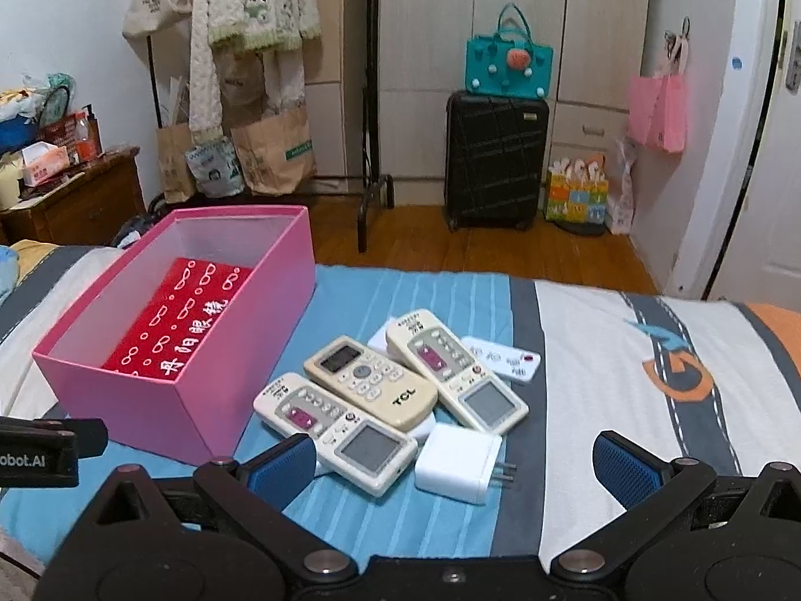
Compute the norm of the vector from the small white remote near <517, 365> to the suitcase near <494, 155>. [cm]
approx. 125.3 cm
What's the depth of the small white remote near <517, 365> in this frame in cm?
approx. 40.6 cm
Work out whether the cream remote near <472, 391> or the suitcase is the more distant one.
the suitcase
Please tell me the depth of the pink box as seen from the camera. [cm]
approx. 27.1 cm
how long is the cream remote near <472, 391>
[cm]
approx. 14.2 cm
